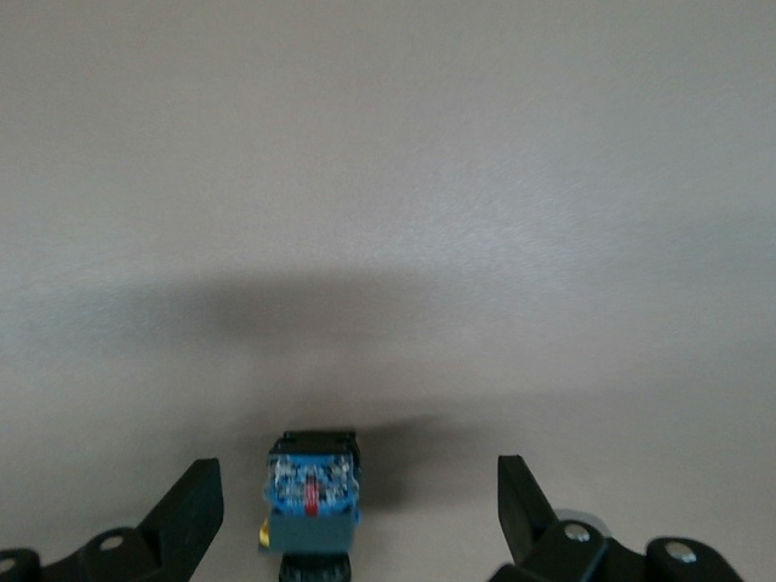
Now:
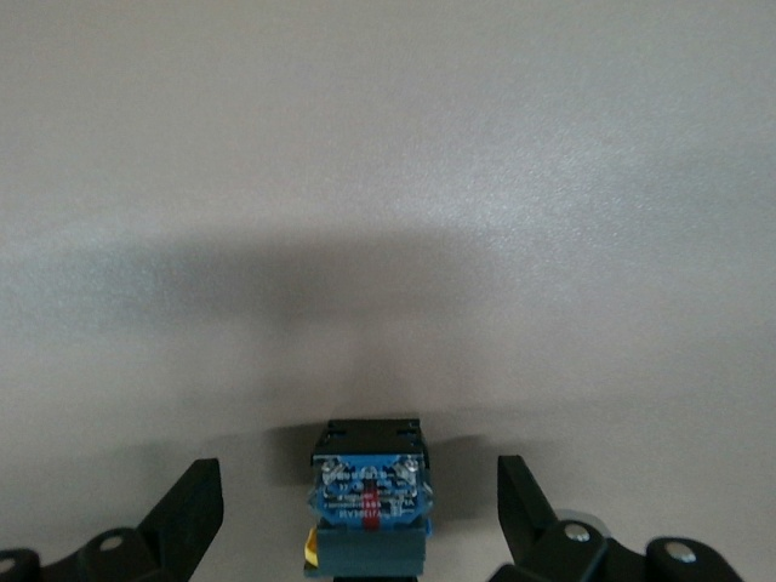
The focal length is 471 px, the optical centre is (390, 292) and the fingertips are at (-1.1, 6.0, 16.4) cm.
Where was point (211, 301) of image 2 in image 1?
[194, 335]
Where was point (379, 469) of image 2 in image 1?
[319, 467]
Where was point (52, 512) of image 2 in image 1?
[52, 505]
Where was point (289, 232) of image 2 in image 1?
[266, 275]
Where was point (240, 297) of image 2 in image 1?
[219, 331]
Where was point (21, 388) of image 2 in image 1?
[34, 402]
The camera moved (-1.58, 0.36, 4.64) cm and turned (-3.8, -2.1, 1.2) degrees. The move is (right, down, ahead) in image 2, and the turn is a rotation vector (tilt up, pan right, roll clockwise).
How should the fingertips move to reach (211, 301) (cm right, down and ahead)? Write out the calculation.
Match in image 1: (194, 335)
Lens distortion: small
With the camera's turn undone = (194, 335) rotated by (3.8, 2.1, -1.2) degrees = (215, 307)
Shift in y = 307 - 301 = 6 px, too small to triangulate
Depth by eye ≈ 16.1 cm
Right of the camera = (x - centre x) × depth / focal length = (211 - 390) × 16.1 / 471 = -6.1 cm
Down from the camera = (y - centre y) × depth / focal length = (301 - 292) × 16.1 / 471 = 0.3 cm
Offset = (right, down, depth) - fingertips = (-6.1, 0.3, 16.1) - (-1.1, 6.0, 16.4) = (-5.0, -5.7, -0.3) cm
Would the fingertips close on that exact spot? no
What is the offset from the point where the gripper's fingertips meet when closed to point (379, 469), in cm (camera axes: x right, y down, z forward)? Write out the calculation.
Match in image 1: (319, 467)
Lens distortion: small
With the camera's turn undone = (319, 467) rotated by (3.8, 2.1, -1.2) degrees = (341, 433)
Shift in x = 341 - 379 = -38 px
Pixels from centre = 341 - 390 = -49 px
Depth = (focal length × move right - pixels from centre × move ahead) / shift = (471 × (-1.58) - (-49) × 4.64) / (-38) = (-744.18 - (-227.36)) / (-38) = -516.82 / (-38) = 13.6 cm
Right of the camera = (x - centre x) × depth / focal length = (379 - 390) × 13.6 / 471 = -0.3 cm
Down from the camera = (y - centre y) × depth / focal length = (469 - 292) × 13.6 / 471 = 5.1 cm
Offset = (right, down, depth) - fingertips = (-0.3, 5.1, 13.6) - (-1.1, 6.0, 16.4) = (0.8, -0.9, -2.8) cm
Would the fingertips close on that exact spot? maybe
